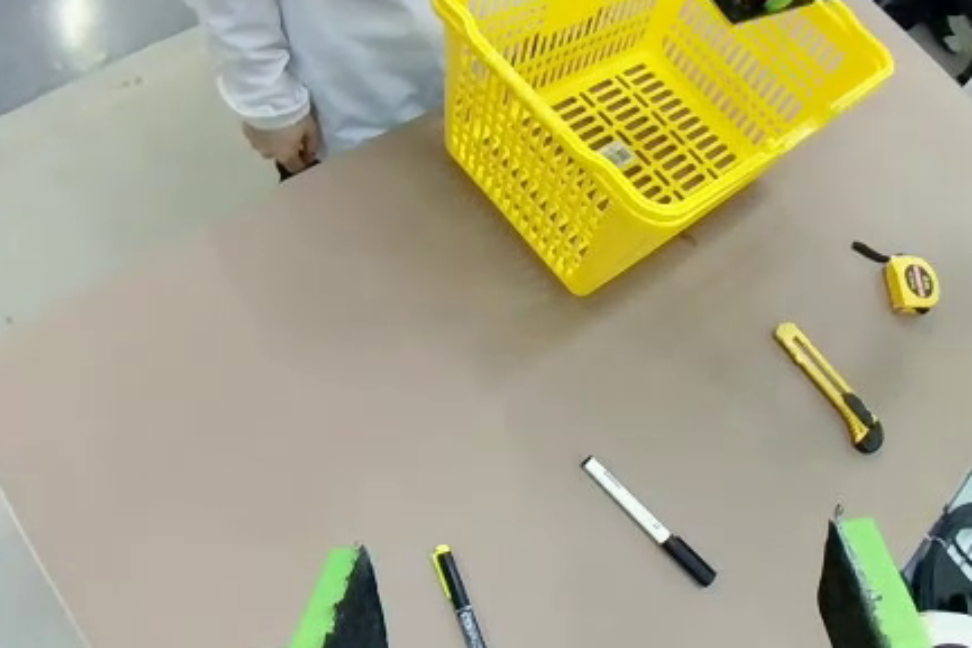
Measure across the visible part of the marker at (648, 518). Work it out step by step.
True size ≈ 13.7 cm
Edges: (587, 457), (711, 581)
Size in the image = √((711 − 587)² + (581 − 457)²) = 175 px
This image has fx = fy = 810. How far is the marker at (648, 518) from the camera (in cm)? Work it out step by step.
Distance from the camera = focal length × true size ÷ size in the image = 810 × 13.7 ÷ 175 = 63.4 cm
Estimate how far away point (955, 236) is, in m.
0.865
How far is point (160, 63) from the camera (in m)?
1.777
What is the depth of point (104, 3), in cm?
181.7
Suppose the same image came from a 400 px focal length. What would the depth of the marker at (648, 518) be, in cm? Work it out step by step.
Distance from the camera = focal length × true size ÷ size in the image = 400 × 13.7 ÷ 175 = 31.3 cm
